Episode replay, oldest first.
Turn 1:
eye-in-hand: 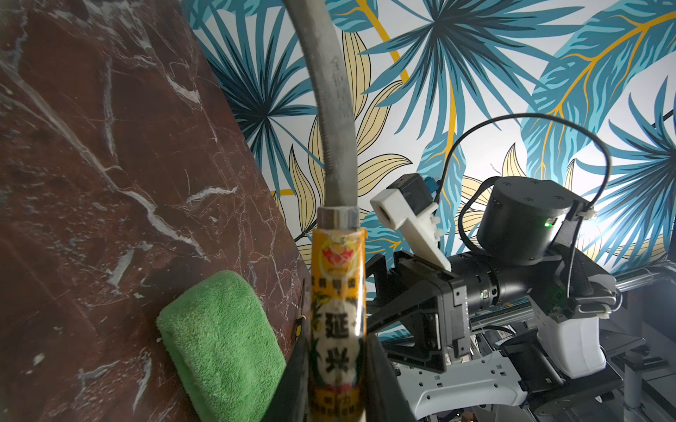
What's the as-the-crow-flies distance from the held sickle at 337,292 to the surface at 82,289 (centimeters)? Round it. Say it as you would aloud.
twenty-one centimetres

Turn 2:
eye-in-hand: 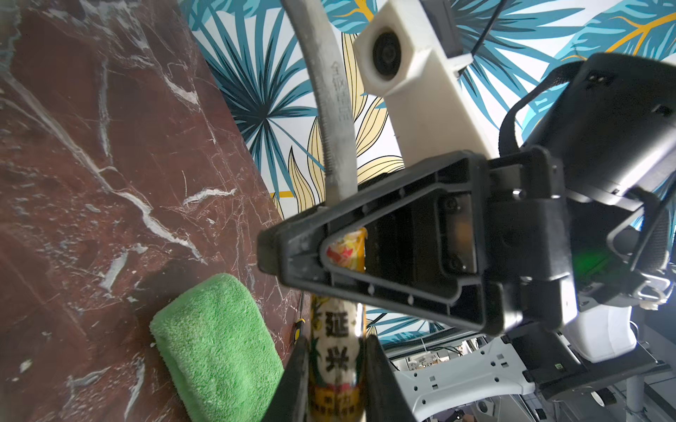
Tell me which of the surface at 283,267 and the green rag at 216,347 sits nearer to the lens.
the surface at 283,267

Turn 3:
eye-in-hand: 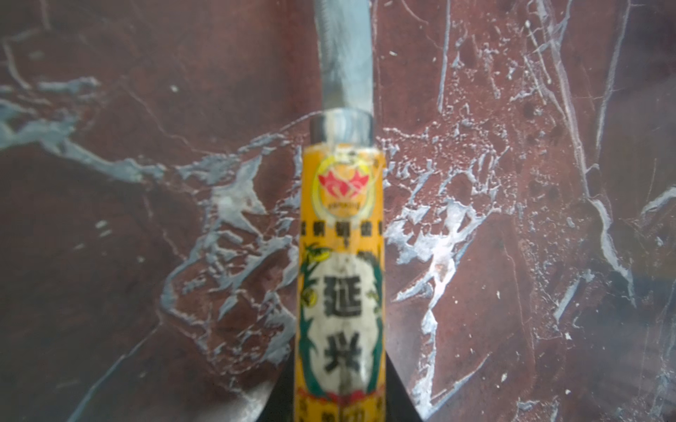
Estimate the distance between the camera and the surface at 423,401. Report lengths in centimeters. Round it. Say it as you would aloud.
twelve centimetres

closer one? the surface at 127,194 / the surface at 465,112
the surface at 127,194

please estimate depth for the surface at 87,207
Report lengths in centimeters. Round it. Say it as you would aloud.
seven centimetres

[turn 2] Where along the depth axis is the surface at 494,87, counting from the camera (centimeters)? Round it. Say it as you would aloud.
fifty-two centimetres

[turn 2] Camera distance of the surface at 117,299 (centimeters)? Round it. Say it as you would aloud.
nineteen centimetres

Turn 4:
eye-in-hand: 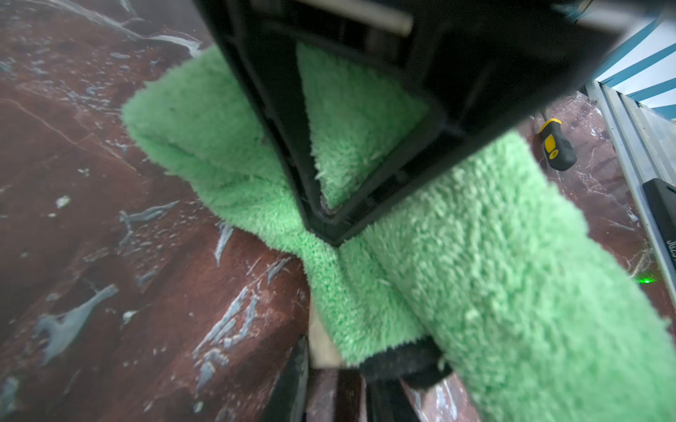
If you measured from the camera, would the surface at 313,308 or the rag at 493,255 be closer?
the rag at 493,255

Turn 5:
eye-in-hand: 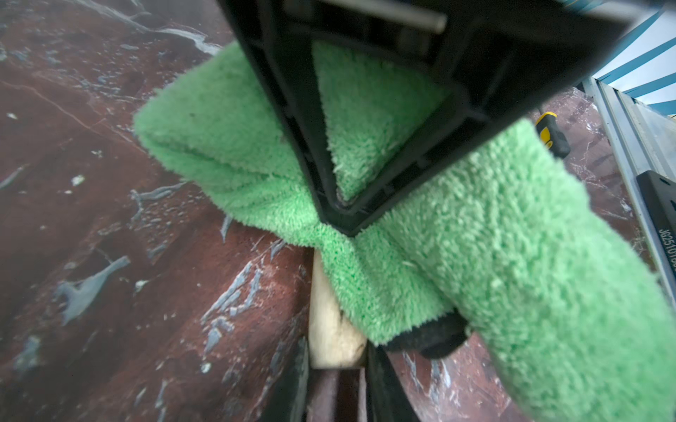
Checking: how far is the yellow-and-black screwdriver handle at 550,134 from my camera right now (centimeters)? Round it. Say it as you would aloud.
twenty-two centimetres

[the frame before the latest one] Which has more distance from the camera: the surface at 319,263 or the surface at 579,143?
the surface at 579,143

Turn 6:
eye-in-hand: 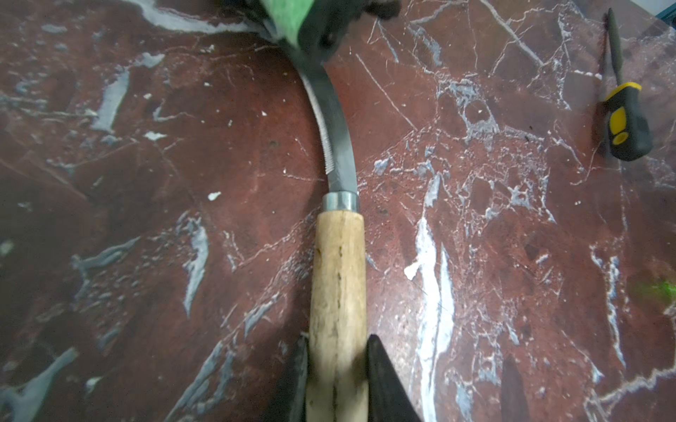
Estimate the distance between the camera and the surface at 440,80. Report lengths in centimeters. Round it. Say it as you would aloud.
sixteen centimetres

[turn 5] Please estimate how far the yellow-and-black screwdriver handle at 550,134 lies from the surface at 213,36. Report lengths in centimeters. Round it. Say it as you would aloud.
thirty-one centimetres

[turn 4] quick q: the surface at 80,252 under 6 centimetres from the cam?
no

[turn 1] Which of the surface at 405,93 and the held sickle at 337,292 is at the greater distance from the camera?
the surface at 405,93

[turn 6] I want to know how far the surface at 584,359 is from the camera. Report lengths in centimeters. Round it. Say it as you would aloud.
twelve centimetres

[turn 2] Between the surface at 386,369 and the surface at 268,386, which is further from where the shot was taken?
the surface at 268,386

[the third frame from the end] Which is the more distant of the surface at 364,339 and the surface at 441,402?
the surface at 441,402

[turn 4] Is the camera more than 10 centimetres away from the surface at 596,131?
yes

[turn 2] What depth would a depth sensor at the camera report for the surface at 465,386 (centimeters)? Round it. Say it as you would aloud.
thirty-one centimetres

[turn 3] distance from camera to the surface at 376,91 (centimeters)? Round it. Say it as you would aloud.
ten centimetres

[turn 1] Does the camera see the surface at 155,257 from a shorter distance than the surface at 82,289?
no

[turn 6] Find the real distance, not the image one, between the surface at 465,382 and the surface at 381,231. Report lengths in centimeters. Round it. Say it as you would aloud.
seven centimetres

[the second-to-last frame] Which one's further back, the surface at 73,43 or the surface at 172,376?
the surface at 73,43

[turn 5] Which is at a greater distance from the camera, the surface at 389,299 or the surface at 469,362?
the surface at 469,362

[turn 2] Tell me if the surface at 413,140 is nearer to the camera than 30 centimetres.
yes

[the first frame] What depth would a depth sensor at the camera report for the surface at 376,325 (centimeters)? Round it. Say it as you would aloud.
twenty centimetres

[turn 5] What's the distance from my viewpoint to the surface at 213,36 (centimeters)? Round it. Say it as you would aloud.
nineteen centimetres

